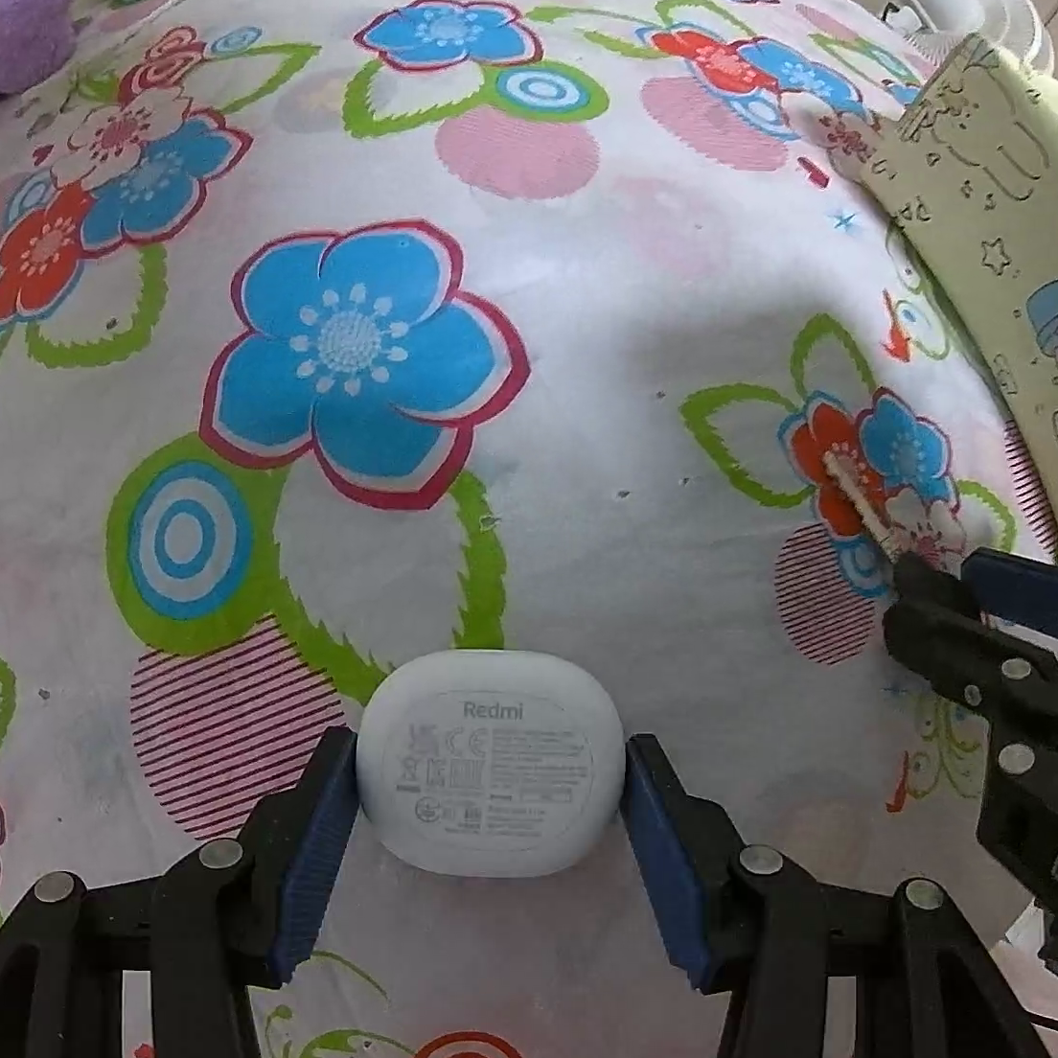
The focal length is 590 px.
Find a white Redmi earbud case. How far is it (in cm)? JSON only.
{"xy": [486, 759], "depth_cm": 10.4}
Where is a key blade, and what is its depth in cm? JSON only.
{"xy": [862, 510], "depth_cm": 14.3}
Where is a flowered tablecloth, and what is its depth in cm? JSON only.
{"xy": [383, 305], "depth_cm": 14.6}
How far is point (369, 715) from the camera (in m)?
0.109
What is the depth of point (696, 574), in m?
0.139
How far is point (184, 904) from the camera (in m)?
0.064
